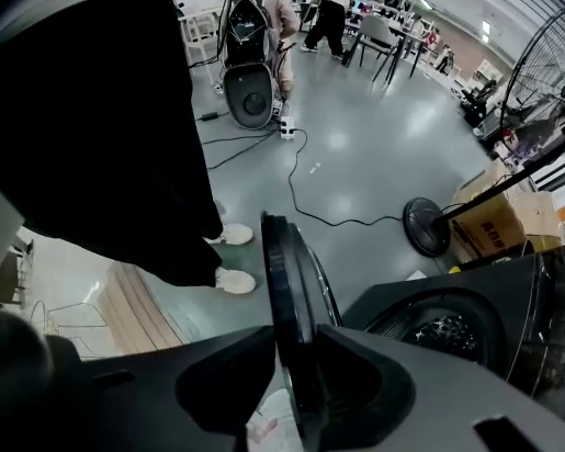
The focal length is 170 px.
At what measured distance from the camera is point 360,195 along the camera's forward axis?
94.8 centimetres

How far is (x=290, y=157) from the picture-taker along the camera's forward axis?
3.397ft

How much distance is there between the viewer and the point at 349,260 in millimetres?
807

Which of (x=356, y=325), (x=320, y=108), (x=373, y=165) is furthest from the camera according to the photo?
(x=320, y=108)

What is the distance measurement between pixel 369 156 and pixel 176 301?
150.8 cm

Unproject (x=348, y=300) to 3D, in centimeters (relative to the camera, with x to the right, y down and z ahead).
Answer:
(32.8, 36.7, 73.6)

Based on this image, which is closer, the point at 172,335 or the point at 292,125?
the point at 172,335

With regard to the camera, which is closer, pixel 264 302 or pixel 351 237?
pixel 264 302

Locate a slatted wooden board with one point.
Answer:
(138, 308)

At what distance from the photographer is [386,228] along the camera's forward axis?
872 millimetres

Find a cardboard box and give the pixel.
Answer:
[500, 218]

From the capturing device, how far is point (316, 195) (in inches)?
36.98

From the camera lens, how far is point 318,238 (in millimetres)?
850

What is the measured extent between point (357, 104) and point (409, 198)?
1.037 metres

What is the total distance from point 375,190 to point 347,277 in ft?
1.944

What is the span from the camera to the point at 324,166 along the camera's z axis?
101.8 cm

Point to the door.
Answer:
[286,274]

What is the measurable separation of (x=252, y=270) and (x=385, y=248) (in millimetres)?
738

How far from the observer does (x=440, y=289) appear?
307 millimetres

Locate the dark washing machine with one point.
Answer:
[556,308]

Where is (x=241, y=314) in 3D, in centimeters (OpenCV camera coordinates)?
(-20.1, 41.8, 71.7)
